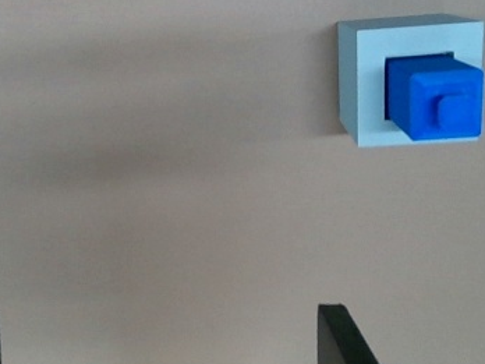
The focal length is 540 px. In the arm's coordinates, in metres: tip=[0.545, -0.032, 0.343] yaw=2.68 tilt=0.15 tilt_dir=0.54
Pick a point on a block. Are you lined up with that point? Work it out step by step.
Block: at (368, 43)
Spot straight below the gripper: (219, 79)
Error right in the picture ≈ 0.114 m
Error up in the picture ≈ 0.040 m
Picture right, in the arm's axes = (cos(yaw), sin(yaw)) = (cos(2.68), sin(2.68)) = (-0.895, 0.445)
Picture up, in the arm's axes = (-sin(yaw), cos(yaw)) = (-0.445, -0.895)
Move = error right × picture right + error up × picture up = 0.114 × (-0.895, 0.445) + 0.040 × (-0.445, -0.895) = (-0.120, 0.015) m
New position = tip + move = (0.545, -0.032) + (-0.120, 0.015) = (0.425, -0.017) m
Length of the move = √((-0.120)² + 0.015²) = 0.121 m
Lined up (within 0.02 m)? 0.121 ≥ 0.02, so no
